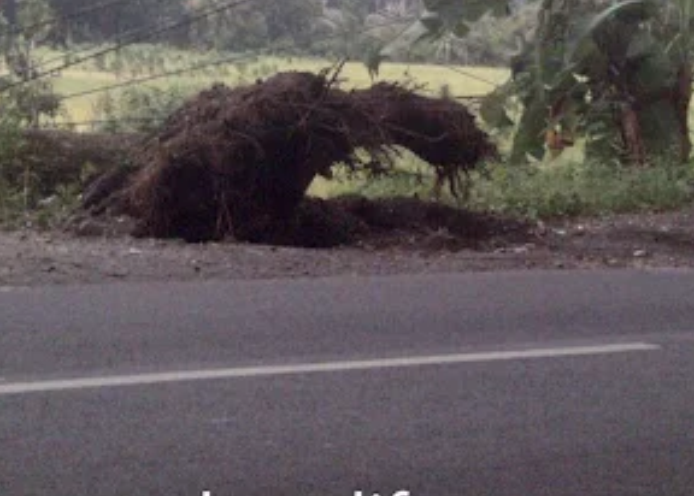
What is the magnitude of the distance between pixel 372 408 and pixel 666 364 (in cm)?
189

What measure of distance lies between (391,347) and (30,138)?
577 centimetres

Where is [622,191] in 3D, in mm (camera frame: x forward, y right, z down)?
(15564, 2513, -512)

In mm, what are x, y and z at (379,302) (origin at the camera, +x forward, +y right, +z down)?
(10019, 190, 313)

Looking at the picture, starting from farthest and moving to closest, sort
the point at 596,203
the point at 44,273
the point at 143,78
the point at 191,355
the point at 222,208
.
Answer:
1. the point at 143,78
2. the point at 596,203
3. the point at 222,208
4. the point at 44,273
5. the point at 191,355

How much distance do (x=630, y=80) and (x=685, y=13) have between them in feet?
3.38

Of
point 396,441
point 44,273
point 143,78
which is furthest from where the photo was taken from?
point 143,78

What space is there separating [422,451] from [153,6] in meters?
14.9

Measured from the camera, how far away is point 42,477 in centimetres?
601

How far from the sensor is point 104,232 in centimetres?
1264

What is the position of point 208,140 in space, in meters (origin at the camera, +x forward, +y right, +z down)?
(12.48, -1.00, -0.78)

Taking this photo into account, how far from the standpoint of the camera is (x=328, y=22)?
21.6 m

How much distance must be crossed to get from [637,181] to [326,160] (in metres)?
4.14

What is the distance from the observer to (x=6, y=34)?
1715 centimetres

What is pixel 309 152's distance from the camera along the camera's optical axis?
1288 centimetres

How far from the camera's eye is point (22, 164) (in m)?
13.4

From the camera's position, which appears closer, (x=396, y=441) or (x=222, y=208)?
(x=396, y=441)

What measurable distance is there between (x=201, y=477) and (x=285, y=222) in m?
7.09

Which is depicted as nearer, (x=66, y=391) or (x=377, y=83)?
(x=66, y=391)

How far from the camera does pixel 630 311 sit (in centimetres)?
1004

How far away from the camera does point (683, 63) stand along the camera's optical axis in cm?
1767

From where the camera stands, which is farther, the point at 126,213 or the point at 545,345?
the point at 126,213

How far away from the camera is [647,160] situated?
17.8m
